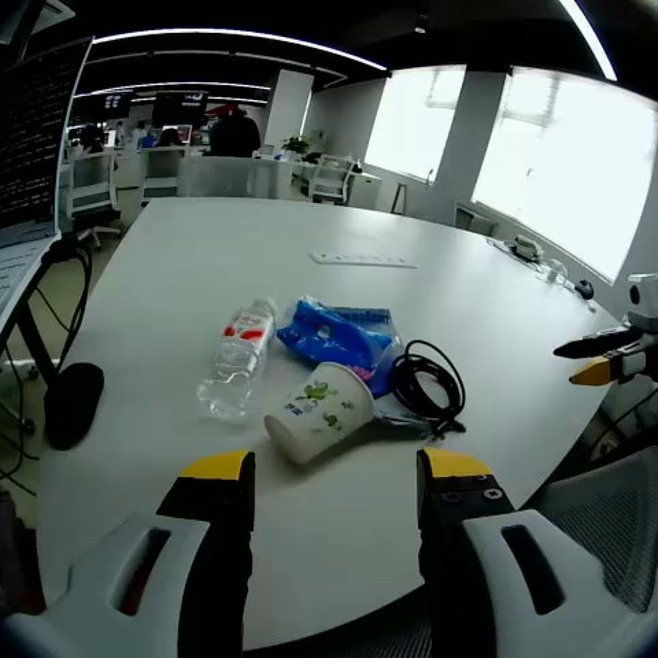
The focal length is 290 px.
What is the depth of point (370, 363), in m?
0.330
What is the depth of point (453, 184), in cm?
283.1
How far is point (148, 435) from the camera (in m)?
0.213
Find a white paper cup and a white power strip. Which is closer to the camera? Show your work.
White paper cup: pixel (332, 403), depth ≈ 23.4 cm
White power strip: pixel (325, 259), depth ≈ 62.2 cm
Depths: 23.4 < 62.2
Closer: white paper cup
